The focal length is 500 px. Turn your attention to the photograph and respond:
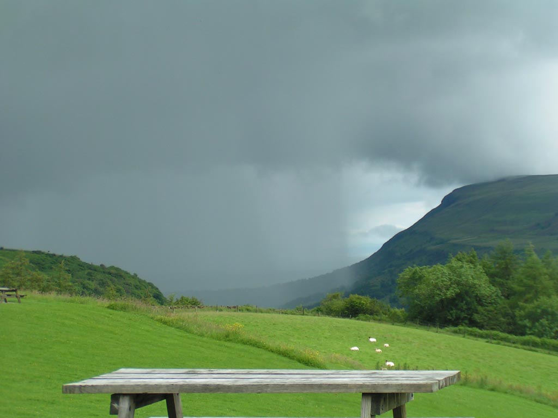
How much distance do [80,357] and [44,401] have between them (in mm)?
6431

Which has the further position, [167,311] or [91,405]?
[167,311]

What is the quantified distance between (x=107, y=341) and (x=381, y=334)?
4803 centimetres

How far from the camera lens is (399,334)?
212 ft

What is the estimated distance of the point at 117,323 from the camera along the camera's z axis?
86.4ft

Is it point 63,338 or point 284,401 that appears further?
point 63,338

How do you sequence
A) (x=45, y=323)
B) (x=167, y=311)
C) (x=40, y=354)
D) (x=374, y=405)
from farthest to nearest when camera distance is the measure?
(x=167, y=311)
(x=45, y=323)
(x=40, y=354)
(x=374, y=405)

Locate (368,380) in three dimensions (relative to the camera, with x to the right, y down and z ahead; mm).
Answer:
(868, 1660, 4801)

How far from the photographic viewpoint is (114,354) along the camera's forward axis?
64.2 feet

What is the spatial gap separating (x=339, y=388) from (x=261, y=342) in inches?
989

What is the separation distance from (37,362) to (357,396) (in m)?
11.7

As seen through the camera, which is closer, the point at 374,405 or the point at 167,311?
the point at 374,405

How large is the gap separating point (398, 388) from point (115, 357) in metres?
16.8

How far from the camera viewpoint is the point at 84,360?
57.9 feet

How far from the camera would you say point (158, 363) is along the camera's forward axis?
19453 millimetres

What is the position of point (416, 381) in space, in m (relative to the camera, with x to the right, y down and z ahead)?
(1.28, 1.61, 4.61)

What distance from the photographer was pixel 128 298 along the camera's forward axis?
3625 centimetres

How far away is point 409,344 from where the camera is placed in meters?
60.4

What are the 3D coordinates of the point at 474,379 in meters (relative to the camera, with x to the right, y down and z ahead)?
(13.91, 12.13, 35.19)

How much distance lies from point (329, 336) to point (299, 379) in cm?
5609

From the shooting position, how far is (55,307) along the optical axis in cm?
2670

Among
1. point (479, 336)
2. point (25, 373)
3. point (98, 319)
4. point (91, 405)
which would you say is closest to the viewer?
point (91, 405)

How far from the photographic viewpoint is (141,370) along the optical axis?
19.0 ft
